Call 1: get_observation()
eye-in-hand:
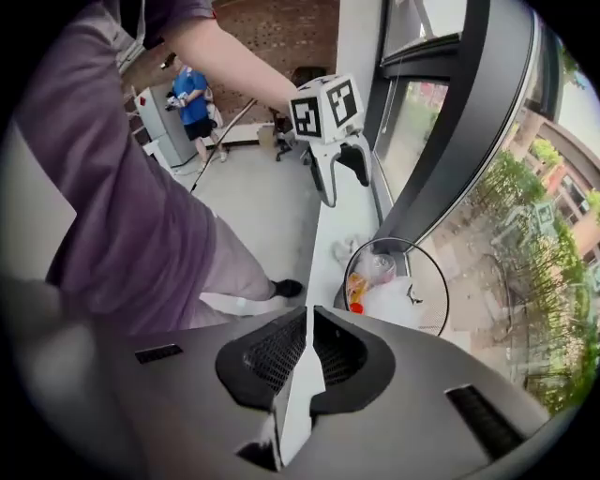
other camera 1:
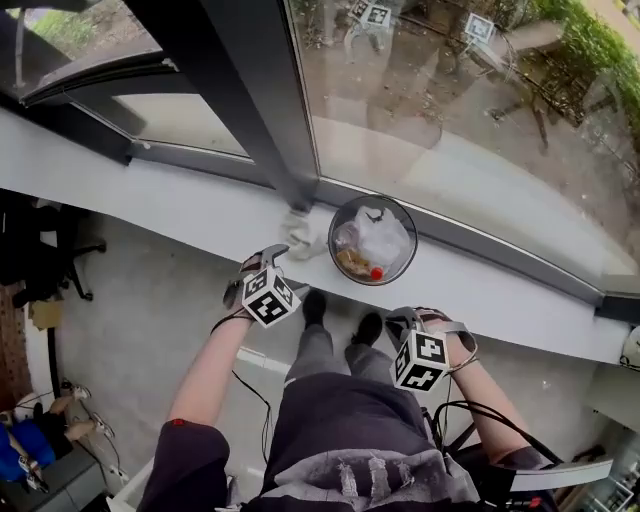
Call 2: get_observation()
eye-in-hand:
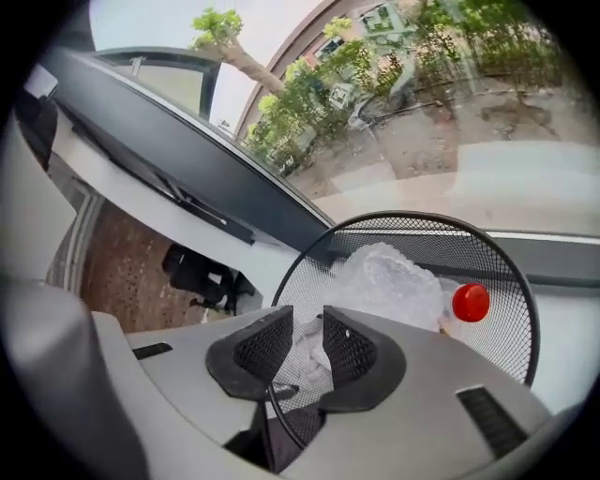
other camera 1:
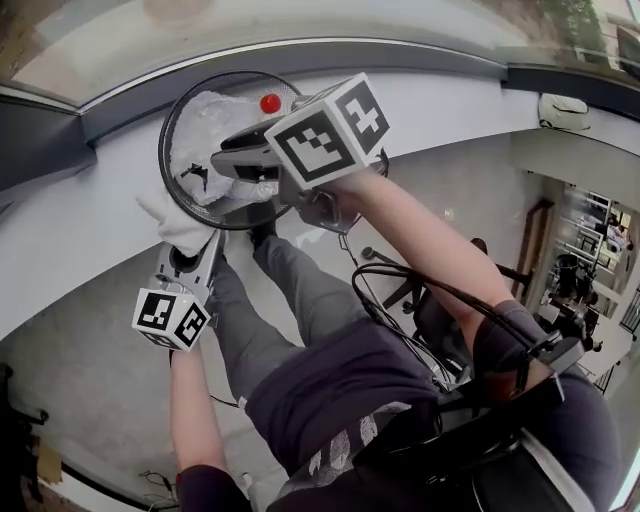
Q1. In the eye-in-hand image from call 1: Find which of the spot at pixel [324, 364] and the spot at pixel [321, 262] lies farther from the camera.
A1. The spot at pixel [321, 262]

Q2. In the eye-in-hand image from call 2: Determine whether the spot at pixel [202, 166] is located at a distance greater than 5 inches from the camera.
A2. Yes

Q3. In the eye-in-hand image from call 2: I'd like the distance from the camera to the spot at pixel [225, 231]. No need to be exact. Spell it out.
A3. Forty inches

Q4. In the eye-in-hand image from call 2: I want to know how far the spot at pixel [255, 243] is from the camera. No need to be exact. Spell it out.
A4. Forty-four inches

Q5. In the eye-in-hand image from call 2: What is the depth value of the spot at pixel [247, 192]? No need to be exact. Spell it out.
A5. Twelve inches

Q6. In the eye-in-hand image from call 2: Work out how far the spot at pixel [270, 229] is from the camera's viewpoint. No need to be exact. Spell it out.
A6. Thirteen inches

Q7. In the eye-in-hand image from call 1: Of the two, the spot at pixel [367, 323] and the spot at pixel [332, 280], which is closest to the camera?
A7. The spot at pixel [367, 323]

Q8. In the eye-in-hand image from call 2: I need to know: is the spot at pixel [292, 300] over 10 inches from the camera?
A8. Yes

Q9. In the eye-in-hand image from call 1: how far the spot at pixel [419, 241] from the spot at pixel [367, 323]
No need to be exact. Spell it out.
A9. Nineteen inches

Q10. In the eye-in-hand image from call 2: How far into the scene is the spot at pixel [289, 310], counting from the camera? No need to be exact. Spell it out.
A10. Four inches

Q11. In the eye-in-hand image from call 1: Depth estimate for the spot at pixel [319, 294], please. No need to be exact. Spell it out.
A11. Seventeen inches

